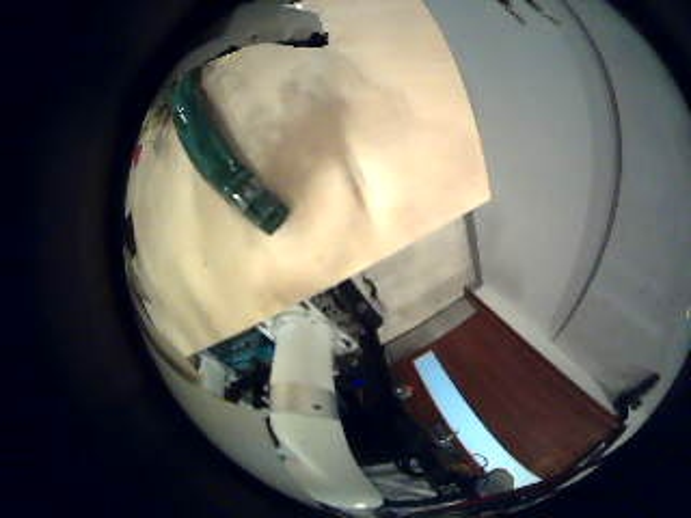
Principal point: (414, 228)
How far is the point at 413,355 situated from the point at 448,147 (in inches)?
58.92

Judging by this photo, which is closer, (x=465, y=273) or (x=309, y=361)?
(x=309, y=361)

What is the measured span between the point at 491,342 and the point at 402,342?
0.749 metres

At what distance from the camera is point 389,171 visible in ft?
0.540

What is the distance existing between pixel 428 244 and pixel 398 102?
994 millimetres

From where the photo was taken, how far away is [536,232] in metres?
0.645

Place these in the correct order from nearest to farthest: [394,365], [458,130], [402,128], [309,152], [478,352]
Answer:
[309,152]
[402,128]
[458,130]
[478,352]
[394,365]

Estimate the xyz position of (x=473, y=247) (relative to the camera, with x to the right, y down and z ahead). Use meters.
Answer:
(0.467, 0.150, 1.230)

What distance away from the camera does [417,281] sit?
1167 mm

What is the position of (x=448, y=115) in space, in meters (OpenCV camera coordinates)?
(0.040, -0.135, 0.167)

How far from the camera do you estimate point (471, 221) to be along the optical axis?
1107 mm

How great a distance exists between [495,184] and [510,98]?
418 millimetres

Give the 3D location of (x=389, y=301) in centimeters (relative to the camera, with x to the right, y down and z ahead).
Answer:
(-18.5, 53.6, 112.1)

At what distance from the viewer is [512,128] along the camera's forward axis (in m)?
0.514

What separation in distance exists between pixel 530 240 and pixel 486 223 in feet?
1.009

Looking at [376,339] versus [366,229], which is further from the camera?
[376,339]

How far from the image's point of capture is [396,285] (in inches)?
43.20

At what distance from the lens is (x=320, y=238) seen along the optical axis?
0.514 feet

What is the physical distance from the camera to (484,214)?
95.7 cm

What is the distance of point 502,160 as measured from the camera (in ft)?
2.134

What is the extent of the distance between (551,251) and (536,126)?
538mm

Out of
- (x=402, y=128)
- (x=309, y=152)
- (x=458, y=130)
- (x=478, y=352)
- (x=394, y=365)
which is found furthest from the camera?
(x=394, y=365)

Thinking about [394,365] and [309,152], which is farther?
[394,365]
